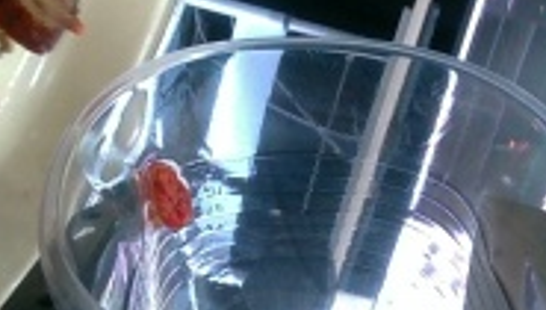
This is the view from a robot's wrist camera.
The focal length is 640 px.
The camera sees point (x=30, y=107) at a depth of 6.0 inches.
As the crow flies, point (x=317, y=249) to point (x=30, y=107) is 3.0 inches.
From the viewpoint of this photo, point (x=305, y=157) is 5.1 inches away.
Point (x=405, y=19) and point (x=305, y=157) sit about 52.9 inches from each other.
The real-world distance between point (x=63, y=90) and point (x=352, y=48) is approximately 3.0 inches.
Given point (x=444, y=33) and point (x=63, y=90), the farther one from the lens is point (x=444, y=33).
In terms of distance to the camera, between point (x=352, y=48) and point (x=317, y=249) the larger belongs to point (x=317, y=249).
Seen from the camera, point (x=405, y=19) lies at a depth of 55.7 inches.
